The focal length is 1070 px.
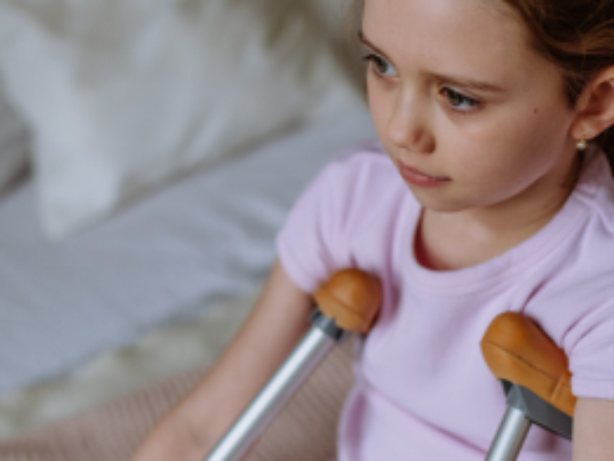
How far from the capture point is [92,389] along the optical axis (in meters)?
1.33

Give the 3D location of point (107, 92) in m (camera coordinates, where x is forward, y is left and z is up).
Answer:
(1.59, 0.30, 0.20)

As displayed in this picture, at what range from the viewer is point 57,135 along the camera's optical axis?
63.1 inches

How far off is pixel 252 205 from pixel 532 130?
2.96 ft

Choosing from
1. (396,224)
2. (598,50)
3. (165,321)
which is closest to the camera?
(598,50)

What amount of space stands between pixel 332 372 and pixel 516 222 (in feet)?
1.63

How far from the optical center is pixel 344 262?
38.6 inches

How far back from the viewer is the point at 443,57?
0.74 meters

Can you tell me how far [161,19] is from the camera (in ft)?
5.32

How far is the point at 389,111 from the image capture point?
0.79 meters

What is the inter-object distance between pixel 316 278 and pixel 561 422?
27cm

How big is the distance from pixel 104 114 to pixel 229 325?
398mm

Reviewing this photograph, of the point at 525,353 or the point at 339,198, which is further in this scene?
the point at 339,198

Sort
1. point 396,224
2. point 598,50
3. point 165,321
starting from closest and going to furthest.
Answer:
point 598,50 → point 396,224 → point 165,321

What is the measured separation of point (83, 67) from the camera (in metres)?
1.58

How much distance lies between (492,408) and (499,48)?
0.32m

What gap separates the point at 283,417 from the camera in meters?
1.26

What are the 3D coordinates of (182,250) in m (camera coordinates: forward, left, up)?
(1.56, 0.18, -0.03)

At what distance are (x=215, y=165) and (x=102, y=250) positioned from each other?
9.7 inches

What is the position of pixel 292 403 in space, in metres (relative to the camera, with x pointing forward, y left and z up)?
(1.28, 0.02, -0.21)

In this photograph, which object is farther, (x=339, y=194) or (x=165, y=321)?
(x=165, y=321)

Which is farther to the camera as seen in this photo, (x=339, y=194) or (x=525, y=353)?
(x=339, y=194)

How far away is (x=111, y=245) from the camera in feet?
5.21
